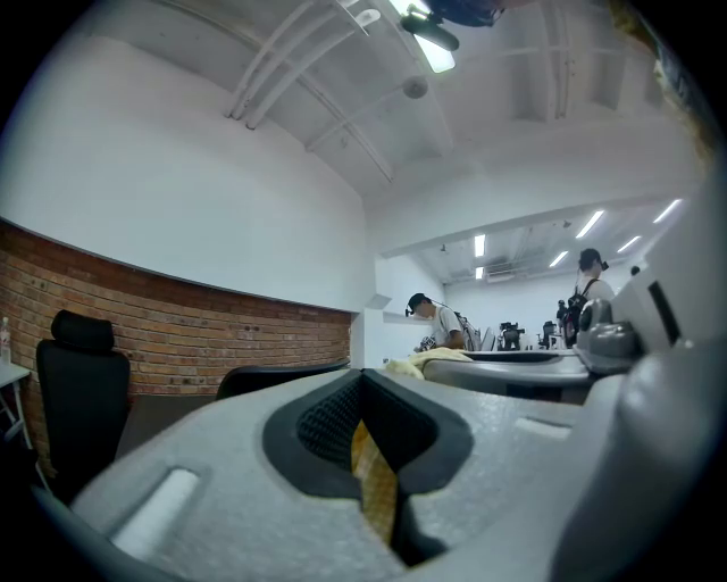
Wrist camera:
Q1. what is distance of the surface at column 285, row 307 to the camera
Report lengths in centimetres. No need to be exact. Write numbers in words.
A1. One hundred thirty-five centimetres

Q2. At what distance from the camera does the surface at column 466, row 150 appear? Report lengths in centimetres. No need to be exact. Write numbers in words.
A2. One hundred fifty-six centimetres

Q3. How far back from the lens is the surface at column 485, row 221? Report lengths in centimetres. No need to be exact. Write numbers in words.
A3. One hundred forty-three centimetres

